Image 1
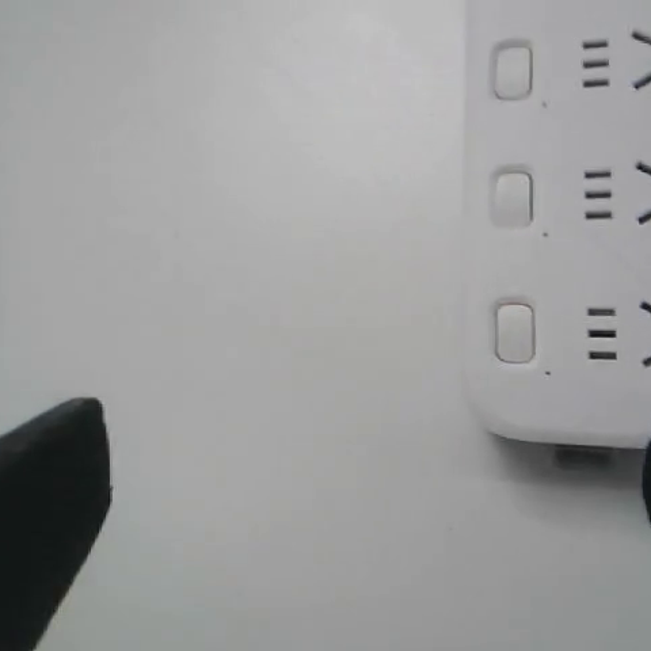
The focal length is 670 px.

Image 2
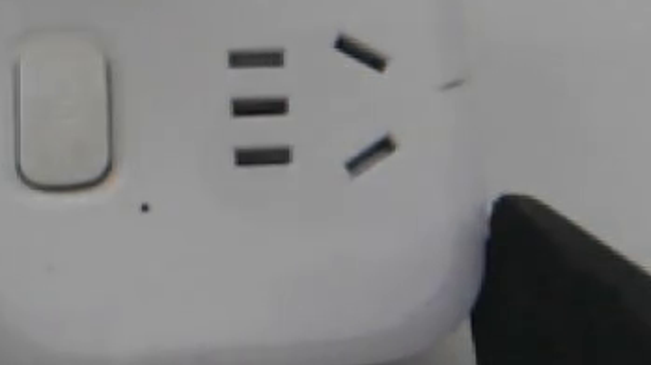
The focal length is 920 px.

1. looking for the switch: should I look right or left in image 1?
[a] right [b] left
[a]
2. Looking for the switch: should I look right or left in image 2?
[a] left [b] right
[a]
